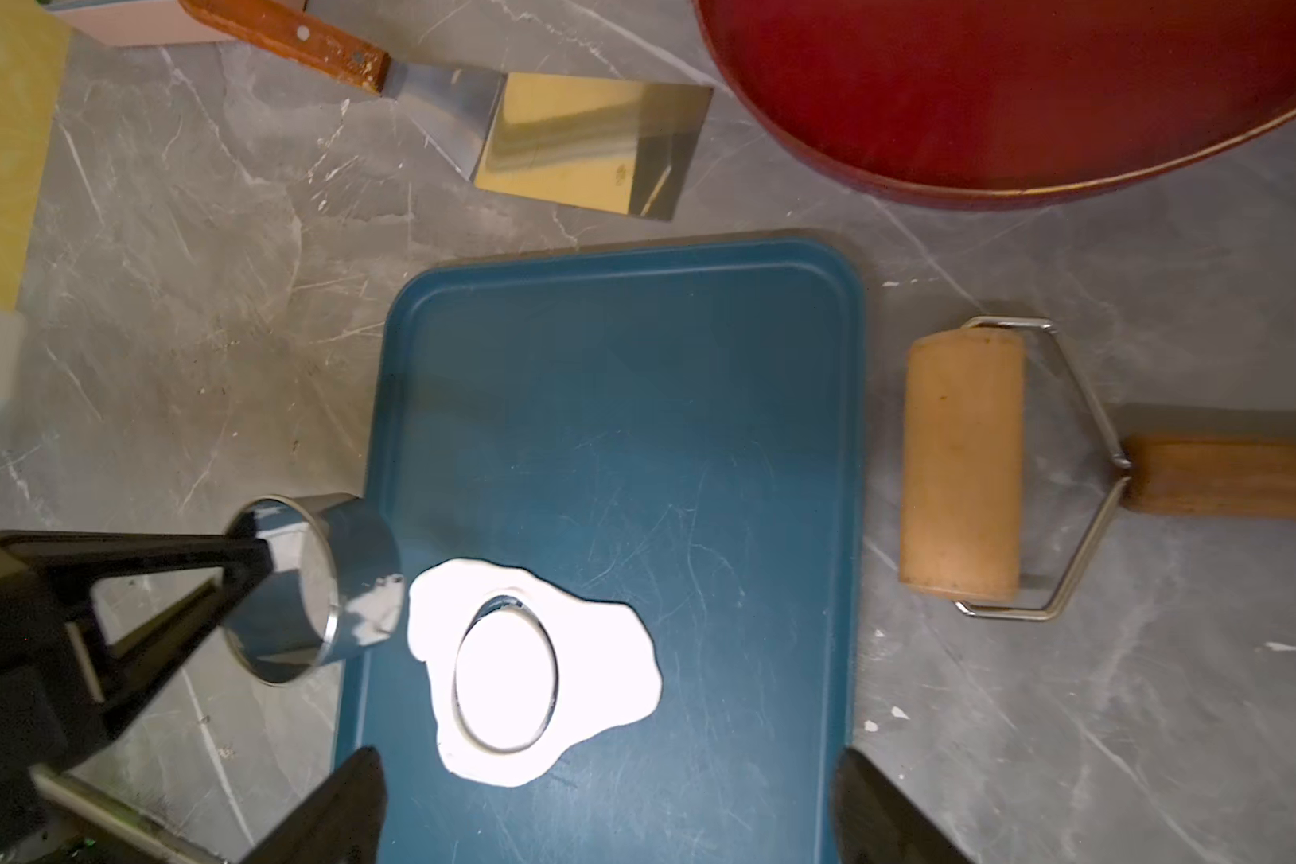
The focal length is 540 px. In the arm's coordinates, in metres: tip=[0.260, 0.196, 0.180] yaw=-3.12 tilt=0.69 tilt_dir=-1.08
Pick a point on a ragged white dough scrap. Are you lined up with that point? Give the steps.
Ragged white dough scrap: pixel (600, 675)
Spot straight below the gripper: (724, 639)
Error right in the image ≈ -0.061 m
Error up in the image ≈ -0.020 m
Image right, in the arm's axes = (cos(yaw), sin(yaw)) = (cos(-3.12), sin(-3.12)) = (-1.000, -0.022)
Image up, in the arm's axes = (-sin(yaw), cos(yaw)) = (0.022, -1.000)
Move = error right × image right + error up × image up = -0.061 × (-1.000, -0.022) + (-0.020) × (0.022, -1.000) = (0.061, 0.021) m
Target = tip + move = (0.260, 0.196) + (0.061, 0.021) = (0.321, 0.217) m
Length of the move = √(0.061² + 0.021²) = 0.065 m
Lined up (within 0.02 m)? 0.065 ≥ 0.02, so no
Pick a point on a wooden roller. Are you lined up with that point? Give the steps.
Wooden roller: pixel (966, 380)
Spot straight below the gripper: (724, 639)
Error right in the image ≈ 0.094 m
Error up in the image ≈ 0.098 m
Image right, in the arm's axes = (cos(yaw), sin(yaw)) = (cos(-3.12), sin(-3.12)) = (-1.000, -0.022)
Image up, in the arm's axes = (-sin(yaw), cos(yaw)) = (0.022, -1.000)
Move = error right × image right + error up × image up = 0.094 × (-1.000, -0.022) + 0.098 × (0.022, -1.000) = (-0.092, -0.100) m
Target = tip + move = (0.260, 0.196) + (-0.092, -0.100) = (0.168, 0.096) m
Length of the move = √((-0.092)² + (-0.100)²) = 0.136 m
Lined up (within 0.02 m)? 0.136 ≥ 0.02, so no
